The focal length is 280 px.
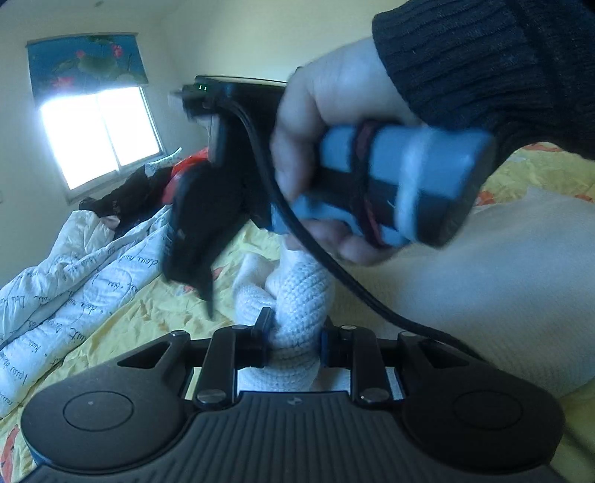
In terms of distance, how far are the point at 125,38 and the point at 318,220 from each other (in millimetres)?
3153

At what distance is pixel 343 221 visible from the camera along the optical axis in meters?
0.121

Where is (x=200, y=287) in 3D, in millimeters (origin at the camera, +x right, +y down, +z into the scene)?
(-61, 26, 175)

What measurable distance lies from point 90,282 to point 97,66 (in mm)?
2419

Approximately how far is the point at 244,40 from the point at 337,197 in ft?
9.221

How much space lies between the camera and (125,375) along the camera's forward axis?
61 mm

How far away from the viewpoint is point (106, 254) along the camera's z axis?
49.3 cm

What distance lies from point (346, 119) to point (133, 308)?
42.6 cm

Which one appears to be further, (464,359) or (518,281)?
(518,281)

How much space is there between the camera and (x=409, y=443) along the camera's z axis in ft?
0.141

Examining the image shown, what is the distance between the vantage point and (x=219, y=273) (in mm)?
414

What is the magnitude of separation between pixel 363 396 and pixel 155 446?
4.9 centimetres

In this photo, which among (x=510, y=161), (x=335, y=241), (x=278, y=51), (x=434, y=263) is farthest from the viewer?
(x=278, y=51)

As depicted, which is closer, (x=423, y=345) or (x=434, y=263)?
(x=423, y=345)

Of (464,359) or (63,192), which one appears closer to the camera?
(464,359)

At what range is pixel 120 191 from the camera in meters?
0.904

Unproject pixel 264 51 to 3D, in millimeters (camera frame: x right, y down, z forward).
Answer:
(-274, -1786, 2101)

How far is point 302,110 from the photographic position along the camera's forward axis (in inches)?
3.91

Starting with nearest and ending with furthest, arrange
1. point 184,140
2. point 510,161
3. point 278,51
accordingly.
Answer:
1. point 510,161
2. point 278,51
3. point 184,140

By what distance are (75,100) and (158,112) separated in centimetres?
91.1

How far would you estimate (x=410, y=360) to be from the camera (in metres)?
0.076

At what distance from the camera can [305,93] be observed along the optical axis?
0.318 feet

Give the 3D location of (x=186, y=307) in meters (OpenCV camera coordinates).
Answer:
(-0.144, 0.081, 0.349)
